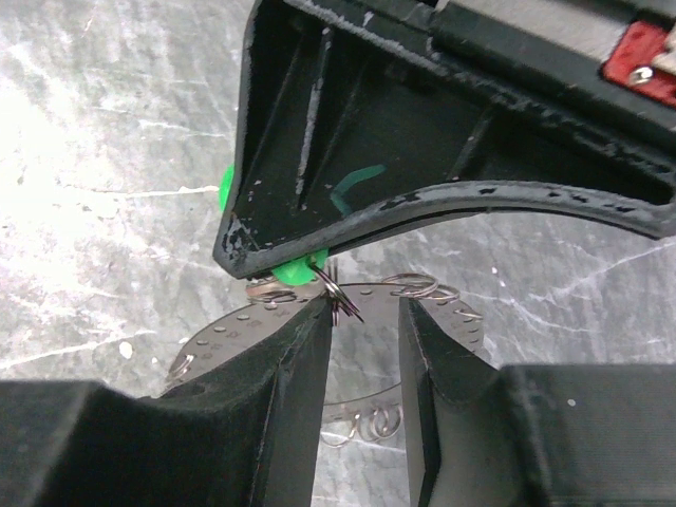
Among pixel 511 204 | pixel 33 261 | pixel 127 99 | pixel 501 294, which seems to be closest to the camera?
pixel 511 204

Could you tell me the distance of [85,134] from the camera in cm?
26.6

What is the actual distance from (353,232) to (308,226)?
0.016 m

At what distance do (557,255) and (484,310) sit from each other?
0.236 feet

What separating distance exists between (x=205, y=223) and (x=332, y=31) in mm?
192

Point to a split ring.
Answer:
[342,301]

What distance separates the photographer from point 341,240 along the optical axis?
116mm

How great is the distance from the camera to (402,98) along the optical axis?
0.104m

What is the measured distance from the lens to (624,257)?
0.326 m

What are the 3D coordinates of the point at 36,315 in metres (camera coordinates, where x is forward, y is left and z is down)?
(0.249, 0.153, 0.032)

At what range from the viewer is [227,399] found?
0.070 meters

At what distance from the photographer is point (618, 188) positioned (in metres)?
0.076

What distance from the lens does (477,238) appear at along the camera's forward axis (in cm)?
30.4

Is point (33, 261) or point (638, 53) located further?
point (33, 261)

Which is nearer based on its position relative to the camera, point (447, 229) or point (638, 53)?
point (638, 53)

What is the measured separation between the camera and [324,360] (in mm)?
141

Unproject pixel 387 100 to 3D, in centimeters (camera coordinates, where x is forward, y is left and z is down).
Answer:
(10.7, -1.2, -3.6)

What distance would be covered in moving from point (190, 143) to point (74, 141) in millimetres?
60
